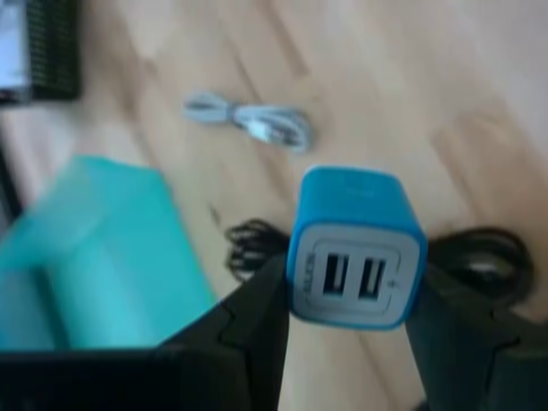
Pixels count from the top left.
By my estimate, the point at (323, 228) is 8.8 cm from the camera.
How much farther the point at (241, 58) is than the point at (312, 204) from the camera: 20.3 cm.
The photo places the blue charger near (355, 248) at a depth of 8.9 cm.
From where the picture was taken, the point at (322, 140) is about 26.1 cm away.
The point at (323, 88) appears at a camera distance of 25.9 cm.
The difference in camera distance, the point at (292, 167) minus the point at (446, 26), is 6.3 cm.
